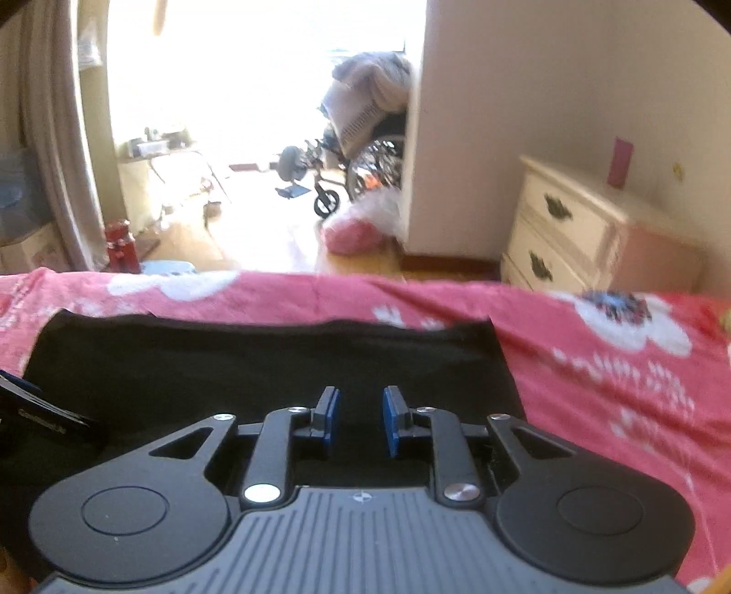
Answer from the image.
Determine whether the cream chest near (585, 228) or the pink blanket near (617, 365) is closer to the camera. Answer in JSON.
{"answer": "pink blanket"}
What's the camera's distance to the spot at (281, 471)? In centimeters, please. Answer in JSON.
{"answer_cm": 6.3}
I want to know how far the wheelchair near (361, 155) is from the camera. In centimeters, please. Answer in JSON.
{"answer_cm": 150.1}
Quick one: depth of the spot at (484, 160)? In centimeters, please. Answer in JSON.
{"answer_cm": 109.5}
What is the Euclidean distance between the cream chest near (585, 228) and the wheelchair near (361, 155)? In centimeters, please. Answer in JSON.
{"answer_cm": 113.5}
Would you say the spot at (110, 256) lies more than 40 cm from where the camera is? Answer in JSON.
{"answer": true}
